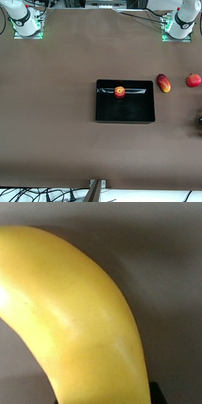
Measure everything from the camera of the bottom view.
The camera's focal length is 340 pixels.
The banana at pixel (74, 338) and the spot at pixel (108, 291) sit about two centimetres from each other.
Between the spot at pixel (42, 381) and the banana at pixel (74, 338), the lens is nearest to the banana at pixel (74, 338).
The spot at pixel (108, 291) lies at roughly twelve centimetres from the camera.
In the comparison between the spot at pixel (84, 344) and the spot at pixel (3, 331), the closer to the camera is the spot at pixel (84, 344).
